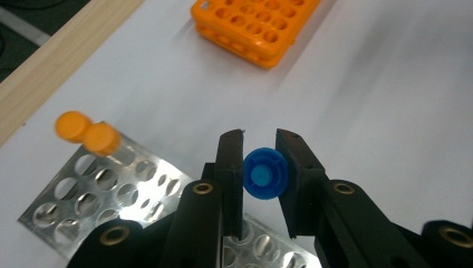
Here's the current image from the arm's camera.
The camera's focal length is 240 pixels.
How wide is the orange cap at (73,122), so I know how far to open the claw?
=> It's about 2 cm across.
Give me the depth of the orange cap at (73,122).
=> It's 16 cm away.
